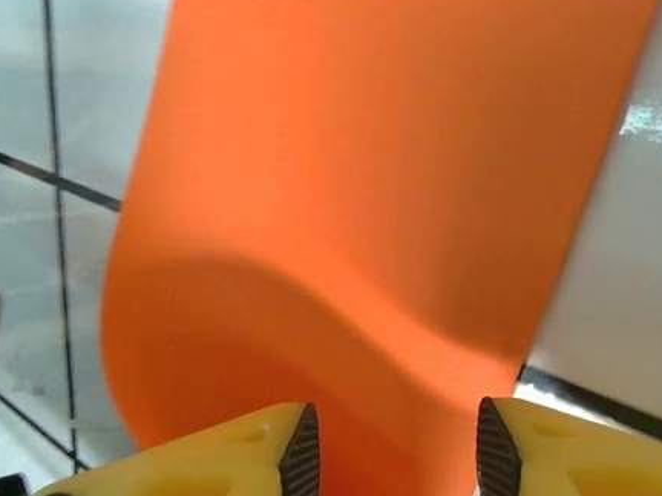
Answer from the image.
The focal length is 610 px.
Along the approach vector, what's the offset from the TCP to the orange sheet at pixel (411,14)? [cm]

Approx. 3.8 centimetres.

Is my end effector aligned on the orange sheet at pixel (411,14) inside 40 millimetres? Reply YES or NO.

NO

